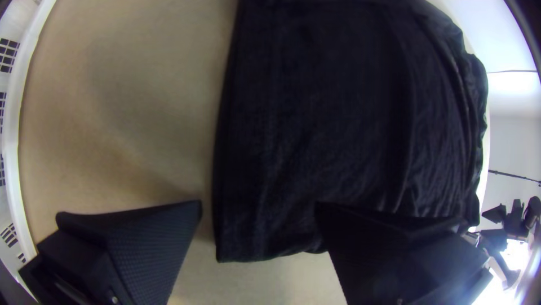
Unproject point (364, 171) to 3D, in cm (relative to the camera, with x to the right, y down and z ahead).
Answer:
(8.7, 1.2, 14.0)

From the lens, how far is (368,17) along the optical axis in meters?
0.129

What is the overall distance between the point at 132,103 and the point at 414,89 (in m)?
0.248

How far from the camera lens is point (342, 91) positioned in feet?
0.423

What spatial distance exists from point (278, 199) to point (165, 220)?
0.072m

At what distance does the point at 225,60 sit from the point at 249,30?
0.027 m

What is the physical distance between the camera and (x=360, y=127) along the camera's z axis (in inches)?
5.33

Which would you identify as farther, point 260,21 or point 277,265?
point 277,265

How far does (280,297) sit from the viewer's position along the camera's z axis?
0.442 feet

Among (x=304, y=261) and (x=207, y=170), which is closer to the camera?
(x=207, y=170)

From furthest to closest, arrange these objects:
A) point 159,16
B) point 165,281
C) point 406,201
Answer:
point 406,201
point 159,16
point 165,281

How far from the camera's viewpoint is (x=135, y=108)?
0.097 metres

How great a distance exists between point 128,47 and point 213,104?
0.072m

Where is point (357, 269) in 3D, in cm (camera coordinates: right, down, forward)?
(4.0, 4.5, 6.0)

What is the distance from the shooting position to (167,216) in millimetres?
74

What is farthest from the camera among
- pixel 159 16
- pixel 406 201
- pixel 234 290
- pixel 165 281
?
pixel 406 201

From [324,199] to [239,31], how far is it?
127mm

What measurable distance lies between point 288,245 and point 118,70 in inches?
6.41

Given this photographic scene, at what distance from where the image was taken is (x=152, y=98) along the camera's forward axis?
3.89 inches

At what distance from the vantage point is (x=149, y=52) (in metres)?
0.094

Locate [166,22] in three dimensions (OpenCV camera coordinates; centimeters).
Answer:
(-5.8, -8.6, 9.4)

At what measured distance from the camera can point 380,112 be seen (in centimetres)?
14.1
